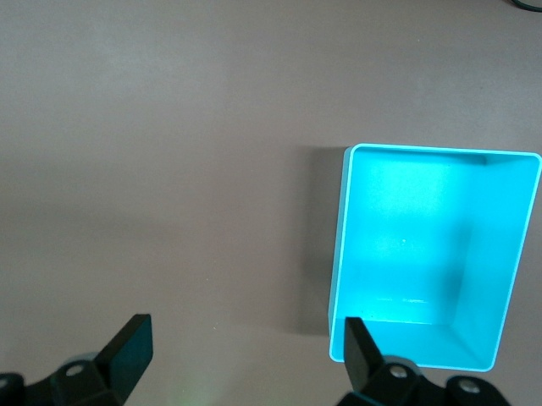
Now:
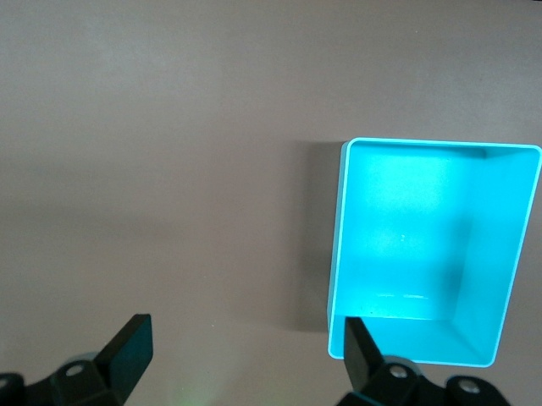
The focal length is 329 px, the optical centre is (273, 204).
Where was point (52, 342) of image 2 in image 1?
[53, 343]
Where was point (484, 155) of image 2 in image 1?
[485, 161]
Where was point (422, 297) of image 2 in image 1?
[422, 301]
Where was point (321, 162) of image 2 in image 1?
[324, 167]
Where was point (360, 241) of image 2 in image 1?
[361, 245]
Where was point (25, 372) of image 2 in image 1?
[25, 372]
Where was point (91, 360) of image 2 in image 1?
on the gripper
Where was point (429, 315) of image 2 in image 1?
[429, 320]
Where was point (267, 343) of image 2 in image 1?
[268, 346]
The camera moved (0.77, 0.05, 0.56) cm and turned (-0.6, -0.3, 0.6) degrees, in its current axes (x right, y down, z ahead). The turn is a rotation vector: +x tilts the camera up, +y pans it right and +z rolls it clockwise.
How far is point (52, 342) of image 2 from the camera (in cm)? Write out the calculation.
Match in image 1: (53, 343)
Lens distortion: small
With the camera's turn undone = (53, 343) rotated by (0.6, 0.3, -0.6) degrees = (58, 341)
Shift in x = 58 − 52 = 6 px, too small to triangulate
Estimated depth ≈ 60.6 cm
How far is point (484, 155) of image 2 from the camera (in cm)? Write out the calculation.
Match in image 1: (485, 161)
Lens distortion: small
With the camera's turn undone = (485, 161) rotated by (0.6, 0.3, -0.6) degrees = (487, 155)
Shift in x = 487 − 484 = 3 px, too small to triangulate
Estimated depth ≈ 49.2 cm
